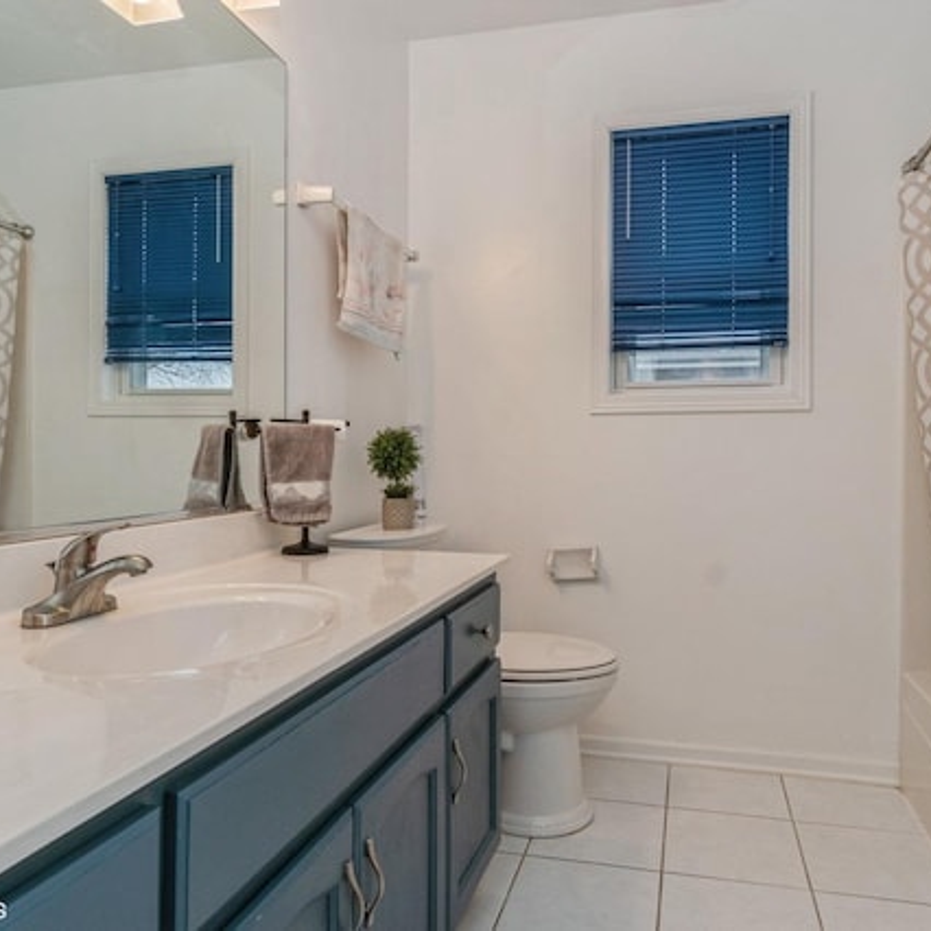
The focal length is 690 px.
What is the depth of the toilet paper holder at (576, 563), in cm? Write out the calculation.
Edges: (546, 565), (600, 565)
Physical span: about 18.4 cm
Span in pixels = 600 - 546 = 54 px
Depth = focal length * physical span / span in pixels = 690 * 18.4 / 54 = 235.1 cm
